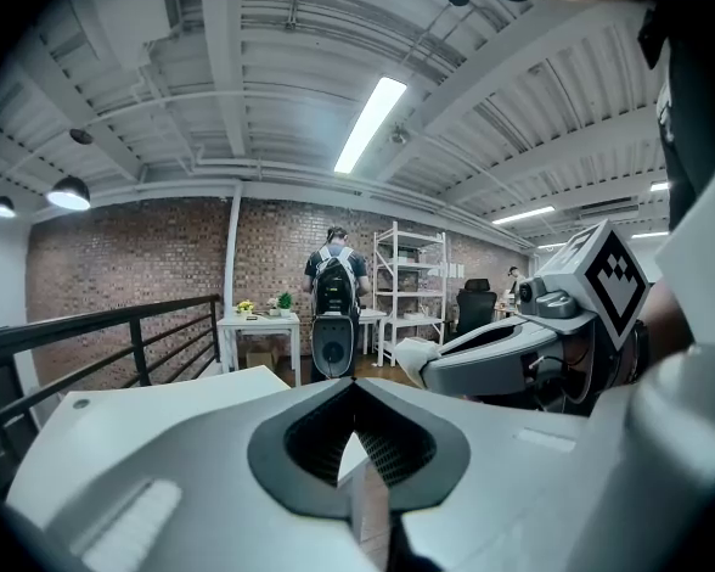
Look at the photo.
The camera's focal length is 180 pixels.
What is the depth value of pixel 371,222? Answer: Around 304.8 cm
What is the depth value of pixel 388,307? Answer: Around 313.4 cm
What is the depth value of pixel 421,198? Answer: Around 292.8 cm
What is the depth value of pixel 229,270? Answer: Around 207.1 cm
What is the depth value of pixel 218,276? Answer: Around 215.0 cm
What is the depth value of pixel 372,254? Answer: Around 303.9 cm
